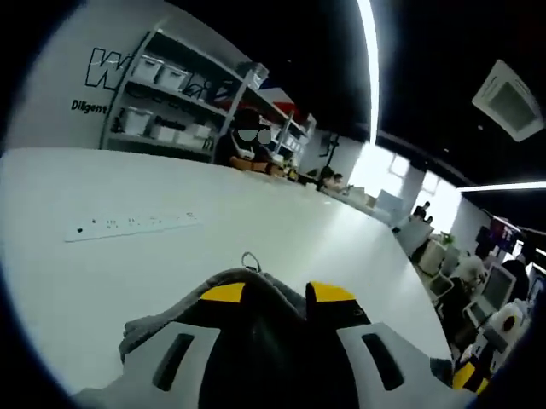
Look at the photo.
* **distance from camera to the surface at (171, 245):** 0.23 m.
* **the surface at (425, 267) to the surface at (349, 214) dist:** 3.99 m.
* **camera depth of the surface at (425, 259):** 3.23 m.
